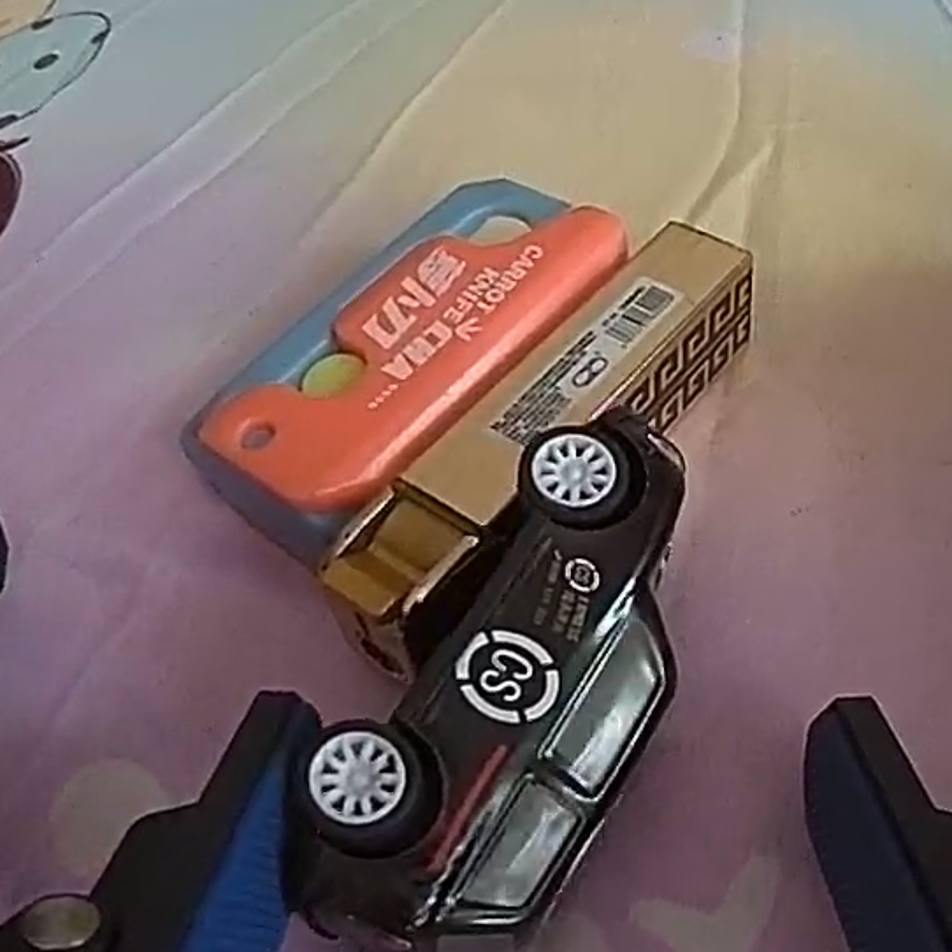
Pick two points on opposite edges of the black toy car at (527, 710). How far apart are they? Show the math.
Actual span ~ 2.5 cm
Edge pixels: (438, 645), (623, 779)
Apparent span = sqrt((623 - 438)**2 + (779 - 645)**2) = 228 px
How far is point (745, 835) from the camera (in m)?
0.125
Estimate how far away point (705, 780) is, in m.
0.130
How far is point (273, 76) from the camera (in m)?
0.242
